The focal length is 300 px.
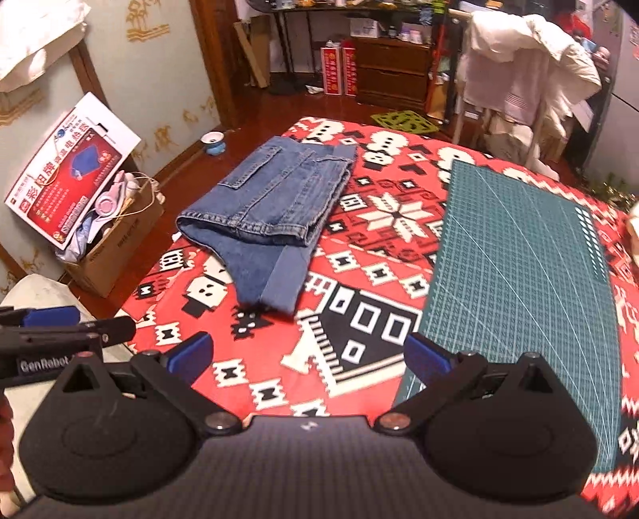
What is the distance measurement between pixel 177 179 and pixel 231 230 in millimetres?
1274

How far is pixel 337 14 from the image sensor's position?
1.61 metres

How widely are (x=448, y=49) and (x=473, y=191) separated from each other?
148.1 centimetres

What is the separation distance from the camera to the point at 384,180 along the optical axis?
1.410 feet

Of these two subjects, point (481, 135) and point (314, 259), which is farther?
point (481, 135)

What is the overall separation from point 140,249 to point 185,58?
104.0 centimetres

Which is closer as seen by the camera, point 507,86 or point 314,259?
point 314,259

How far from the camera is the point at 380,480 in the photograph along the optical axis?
0.04 meters

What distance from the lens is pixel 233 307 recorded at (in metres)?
0.31

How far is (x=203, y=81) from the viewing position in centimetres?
139.4

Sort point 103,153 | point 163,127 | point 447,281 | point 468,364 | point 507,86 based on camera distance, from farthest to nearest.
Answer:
point 163,127 → point 103,153 → point 507,86 → point 447,281 → point 468,364

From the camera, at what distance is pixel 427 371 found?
0.10 m

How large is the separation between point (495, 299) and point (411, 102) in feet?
5.74

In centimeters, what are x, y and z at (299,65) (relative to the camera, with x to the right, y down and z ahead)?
(-7.4, -166.9, 212.1)

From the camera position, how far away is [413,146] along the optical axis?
1.609 feet

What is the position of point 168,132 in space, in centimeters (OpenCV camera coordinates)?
(-74.0, -69.0, 134.1)

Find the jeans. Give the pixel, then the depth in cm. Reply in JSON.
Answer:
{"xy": [272, 208], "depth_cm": 36.5}

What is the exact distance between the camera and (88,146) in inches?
32.63

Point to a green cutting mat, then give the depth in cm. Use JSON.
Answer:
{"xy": [519, 288], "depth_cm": 28.7}
